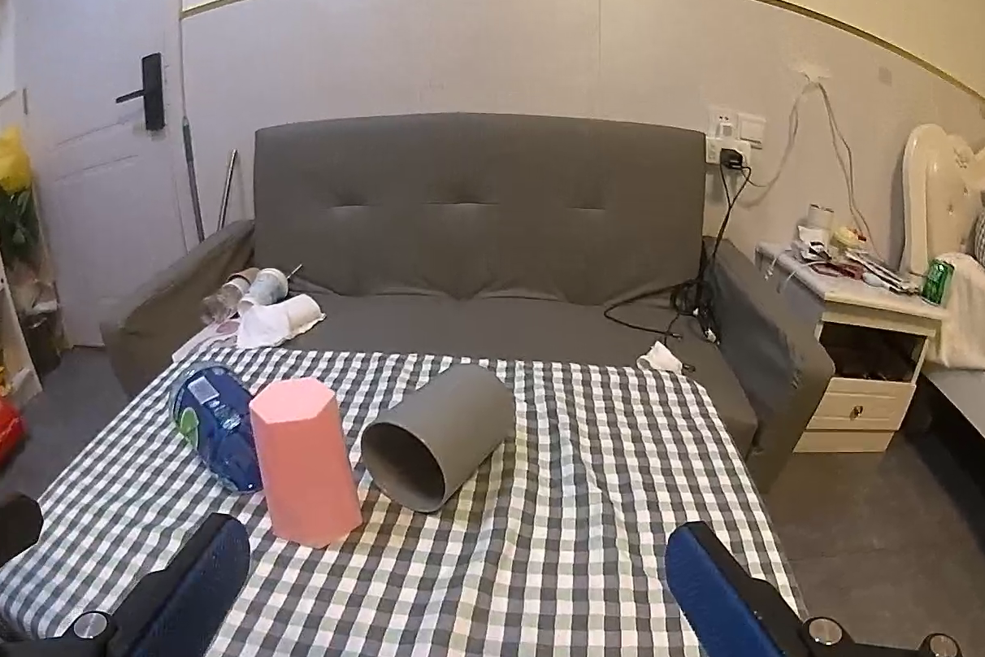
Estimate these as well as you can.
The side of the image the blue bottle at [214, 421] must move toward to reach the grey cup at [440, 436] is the right.
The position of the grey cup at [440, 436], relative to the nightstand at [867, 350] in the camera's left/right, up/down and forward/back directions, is 115cm to the left, 11cm down and 75cm back.
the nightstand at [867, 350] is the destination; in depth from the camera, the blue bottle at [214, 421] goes farther
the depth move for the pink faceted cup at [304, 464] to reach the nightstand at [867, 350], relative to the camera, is farther
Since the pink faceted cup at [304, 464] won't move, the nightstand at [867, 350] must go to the left in the image to meet it.
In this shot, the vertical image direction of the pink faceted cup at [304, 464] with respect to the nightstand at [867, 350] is down.
